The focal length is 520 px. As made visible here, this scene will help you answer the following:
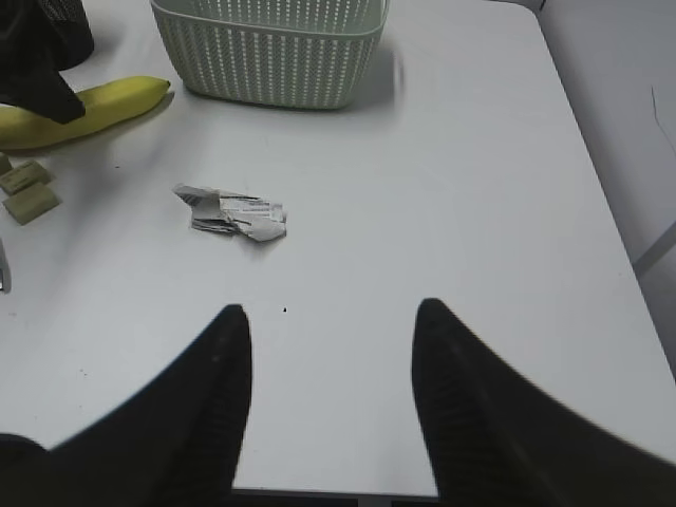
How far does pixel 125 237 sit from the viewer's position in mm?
395

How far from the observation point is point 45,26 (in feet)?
1.142

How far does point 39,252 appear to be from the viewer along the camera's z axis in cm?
38.0

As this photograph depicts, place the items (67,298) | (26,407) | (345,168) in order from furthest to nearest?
(345,168) > (67,298) > (26,407)

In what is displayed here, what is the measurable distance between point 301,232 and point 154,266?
11.3 centimetres

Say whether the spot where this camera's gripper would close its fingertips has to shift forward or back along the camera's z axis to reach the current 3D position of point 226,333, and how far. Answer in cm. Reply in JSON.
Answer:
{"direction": "back", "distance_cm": 2.1}

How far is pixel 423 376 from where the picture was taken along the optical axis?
4.35 inches

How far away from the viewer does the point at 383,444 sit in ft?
1.063

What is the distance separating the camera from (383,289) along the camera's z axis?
390 millimetres

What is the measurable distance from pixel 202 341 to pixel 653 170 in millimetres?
490

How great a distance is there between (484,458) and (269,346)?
0.954ft

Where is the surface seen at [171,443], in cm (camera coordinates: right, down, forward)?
(-2.2, 2.7, 6.8)

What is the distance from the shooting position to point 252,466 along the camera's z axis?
30.9 centimetres

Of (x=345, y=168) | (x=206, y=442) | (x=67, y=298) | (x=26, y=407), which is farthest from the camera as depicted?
(x=345, y=168)

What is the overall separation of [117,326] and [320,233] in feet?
0.529

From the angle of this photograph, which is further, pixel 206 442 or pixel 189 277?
pixel 189 277

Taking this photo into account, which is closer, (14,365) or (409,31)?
(14,365)

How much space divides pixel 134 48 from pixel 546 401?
0.556 m

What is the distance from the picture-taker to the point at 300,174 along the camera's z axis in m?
0.452

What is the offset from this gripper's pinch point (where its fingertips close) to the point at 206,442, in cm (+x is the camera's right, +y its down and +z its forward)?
(-2.0, 0.7, -3.9)

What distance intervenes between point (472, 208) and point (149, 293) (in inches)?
10.60

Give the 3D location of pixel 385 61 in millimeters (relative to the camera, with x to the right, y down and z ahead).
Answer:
(49, -187, 561)

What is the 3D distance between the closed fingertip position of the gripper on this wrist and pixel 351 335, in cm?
24.8

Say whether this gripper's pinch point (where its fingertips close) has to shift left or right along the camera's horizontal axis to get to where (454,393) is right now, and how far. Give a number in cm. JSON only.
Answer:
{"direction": "right", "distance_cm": 2.1}

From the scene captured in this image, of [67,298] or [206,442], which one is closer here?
[206,442]

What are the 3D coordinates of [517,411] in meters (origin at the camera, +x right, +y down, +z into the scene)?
(0.026, 0.026, 0.076)

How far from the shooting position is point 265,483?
0.305 metres
